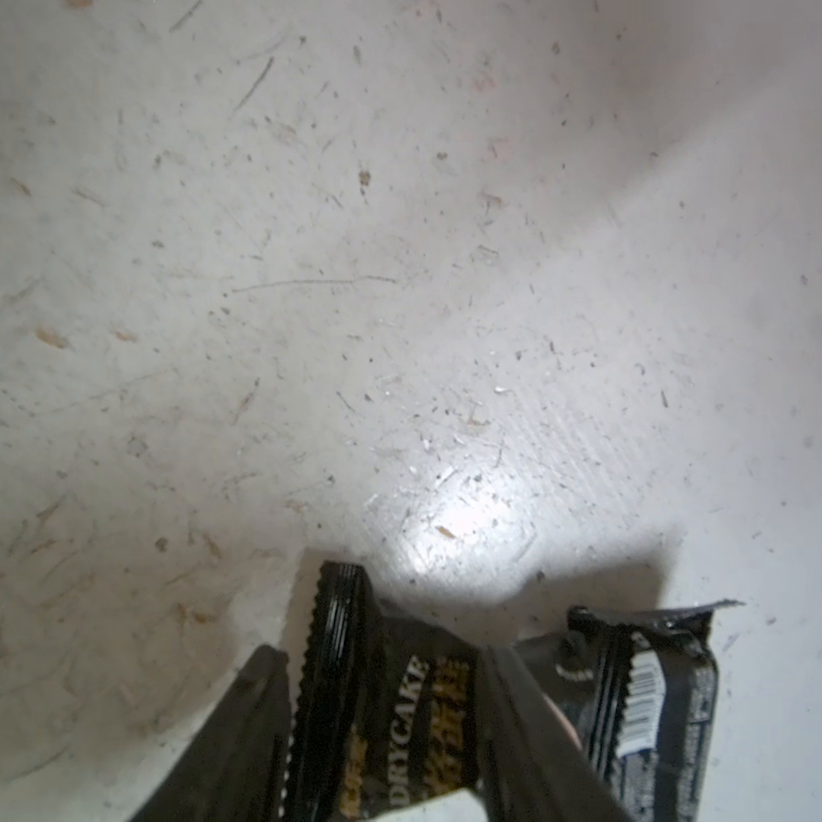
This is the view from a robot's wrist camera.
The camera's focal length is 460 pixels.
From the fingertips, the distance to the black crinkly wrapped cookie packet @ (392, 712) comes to 1 centimeter.
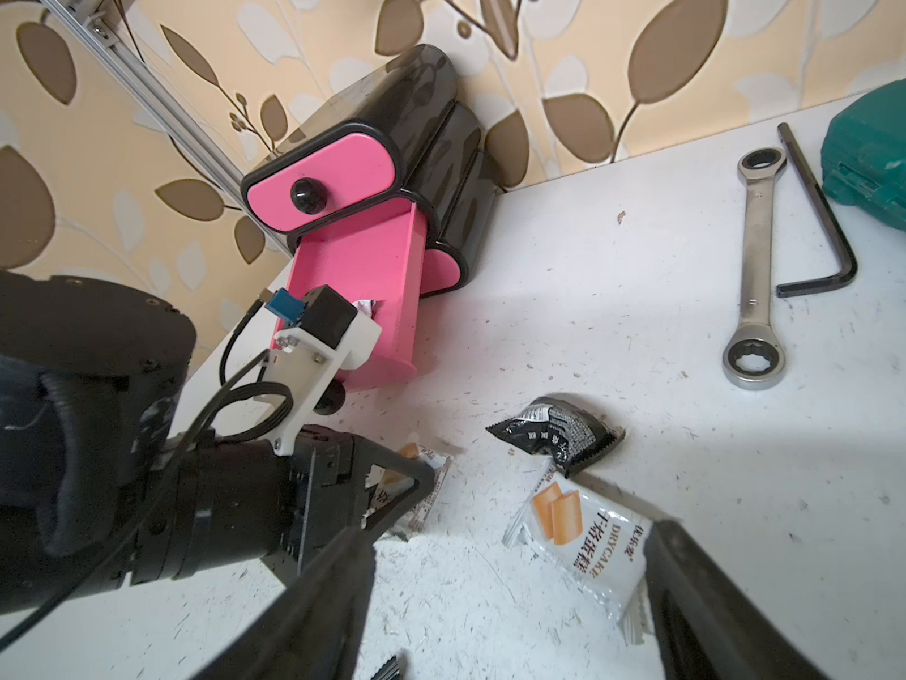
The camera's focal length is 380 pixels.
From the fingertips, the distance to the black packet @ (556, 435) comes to 15 centimeters.
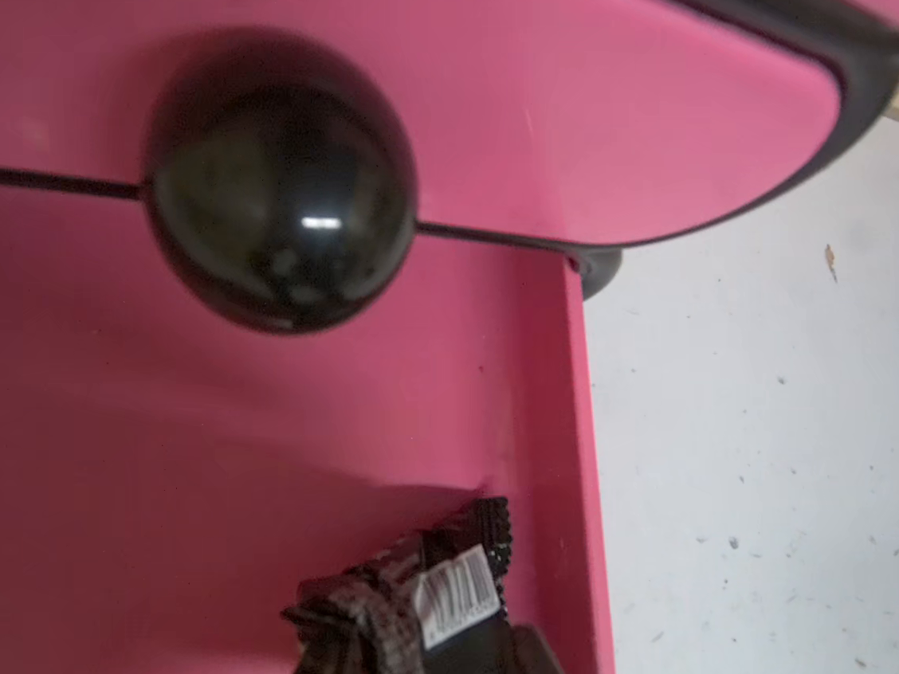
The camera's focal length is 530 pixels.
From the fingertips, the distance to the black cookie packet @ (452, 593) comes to 2 centimeters.
